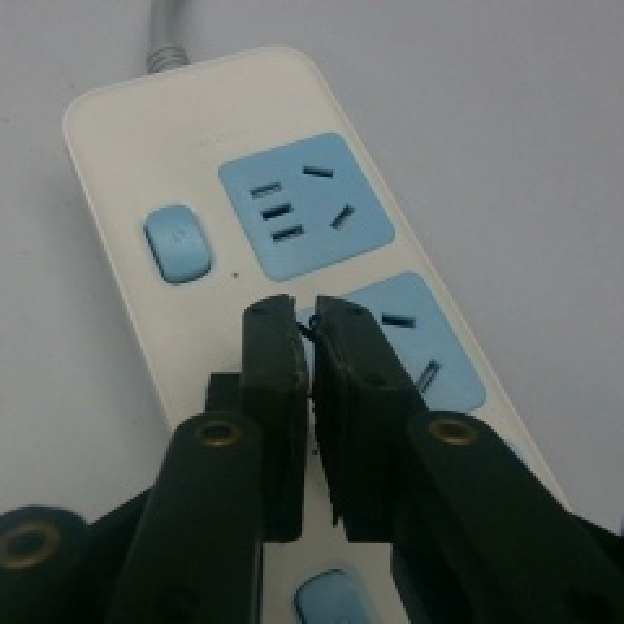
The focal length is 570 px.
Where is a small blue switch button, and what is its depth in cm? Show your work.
Position in the image: (175, 240)
Endpoints: (155, 253), (203, 233)
Span in pixels = sqrt((203 - 155)^2 + (253 - 233)^2) = 52 px
True span: about 1.2 cm
Distance from the camera = focal length * true span / span in pixels = 570 * 1.2 / 52 = 13.2 cm
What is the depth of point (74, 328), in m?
0.149
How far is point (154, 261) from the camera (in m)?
0.127
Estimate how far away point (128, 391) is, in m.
0.144
